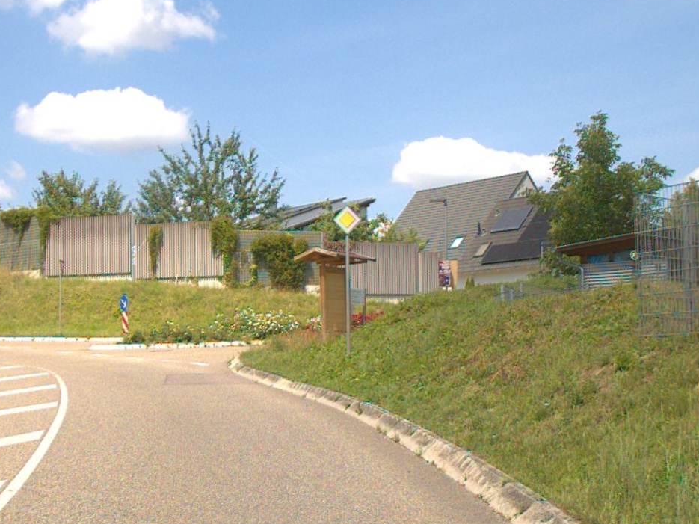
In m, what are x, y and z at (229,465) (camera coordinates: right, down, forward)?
(-1.27, 2.05, 12.61)

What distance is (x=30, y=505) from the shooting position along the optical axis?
32.3ft

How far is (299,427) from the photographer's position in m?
16.4

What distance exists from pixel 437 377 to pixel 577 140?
2844cm

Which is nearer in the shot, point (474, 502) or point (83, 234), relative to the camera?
point (474, 502)

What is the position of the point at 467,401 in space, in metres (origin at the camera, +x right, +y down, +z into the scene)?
(1.48, 1.67, 15.25)

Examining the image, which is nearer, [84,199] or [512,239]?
[84,199]

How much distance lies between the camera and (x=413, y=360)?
2052cm

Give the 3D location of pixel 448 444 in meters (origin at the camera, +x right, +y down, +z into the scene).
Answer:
(1.05, 1.86, 12.98)

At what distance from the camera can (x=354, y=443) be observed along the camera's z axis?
47.5 ft

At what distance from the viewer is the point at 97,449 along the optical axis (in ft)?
45.8

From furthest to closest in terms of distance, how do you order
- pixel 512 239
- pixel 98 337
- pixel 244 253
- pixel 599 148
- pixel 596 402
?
pixel 512 239
pixel 244 253
pixel 98 337
pixel 599 148
pixel 596 402

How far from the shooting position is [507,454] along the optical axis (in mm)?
11493

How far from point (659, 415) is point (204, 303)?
49317mm

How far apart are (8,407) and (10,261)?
4626 centimetres

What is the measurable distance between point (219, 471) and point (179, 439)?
9.79 feet

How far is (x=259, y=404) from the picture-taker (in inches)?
800

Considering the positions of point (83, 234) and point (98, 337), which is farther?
point (83, 234)

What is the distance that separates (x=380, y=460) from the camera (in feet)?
42.4

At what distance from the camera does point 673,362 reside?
11.5m

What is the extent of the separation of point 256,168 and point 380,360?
48055mm

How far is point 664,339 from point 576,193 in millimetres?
31466

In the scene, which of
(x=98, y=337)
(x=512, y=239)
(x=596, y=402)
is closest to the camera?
(x=596, y=402)
